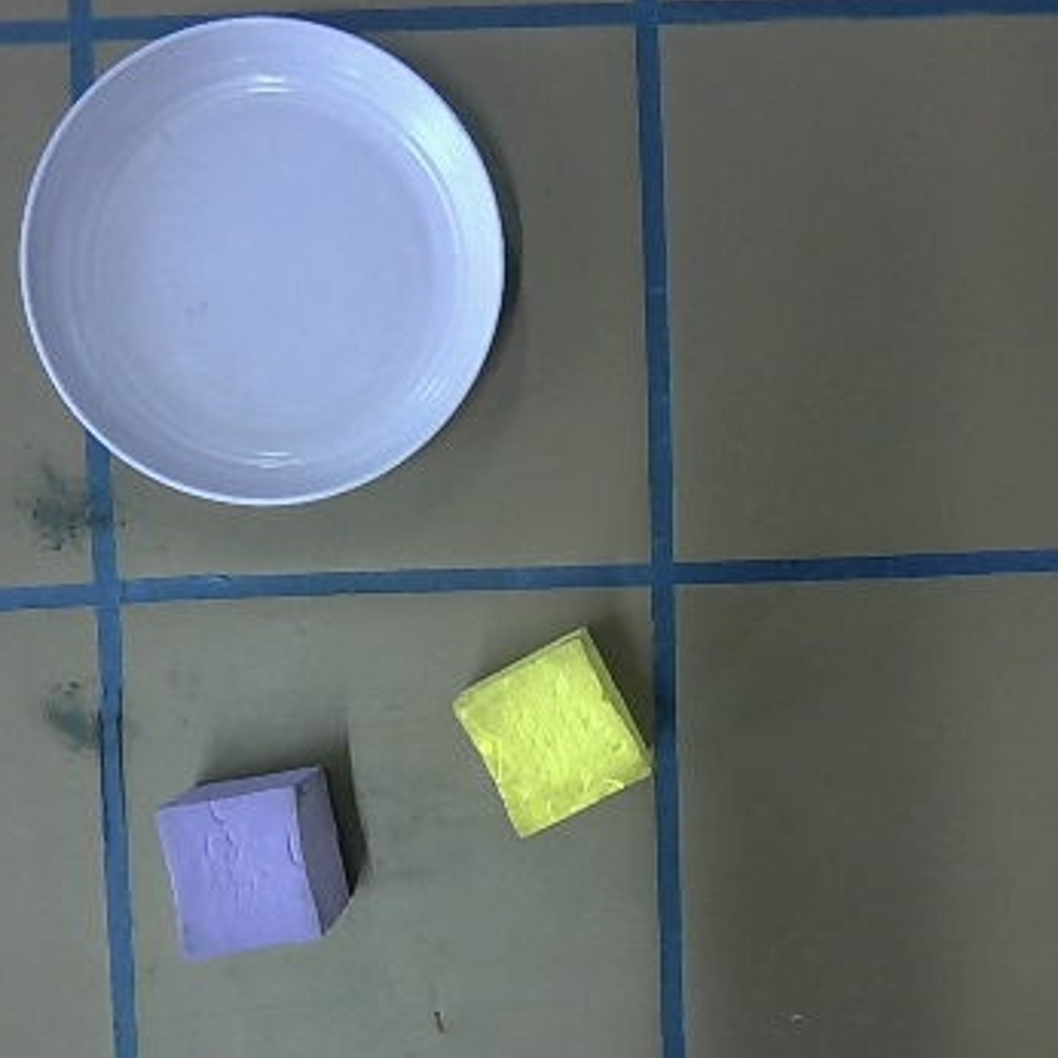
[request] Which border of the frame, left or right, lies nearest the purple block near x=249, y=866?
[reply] left
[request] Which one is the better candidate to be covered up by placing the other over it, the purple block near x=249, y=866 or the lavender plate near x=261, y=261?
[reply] the purple block
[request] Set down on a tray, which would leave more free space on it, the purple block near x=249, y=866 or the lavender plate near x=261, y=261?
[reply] the purple block
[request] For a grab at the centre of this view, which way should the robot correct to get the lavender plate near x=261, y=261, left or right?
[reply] left
